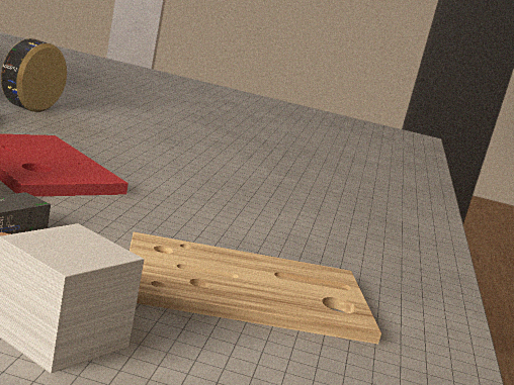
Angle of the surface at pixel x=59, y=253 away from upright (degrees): 90
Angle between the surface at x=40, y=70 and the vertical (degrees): 0
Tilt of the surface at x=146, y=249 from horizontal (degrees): 0
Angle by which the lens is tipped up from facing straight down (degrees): 74
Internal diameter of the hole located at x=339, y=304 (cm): 2.6
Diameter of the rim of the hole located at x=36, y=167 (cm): 2.7
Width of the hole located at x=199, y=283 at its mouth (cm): 1.4
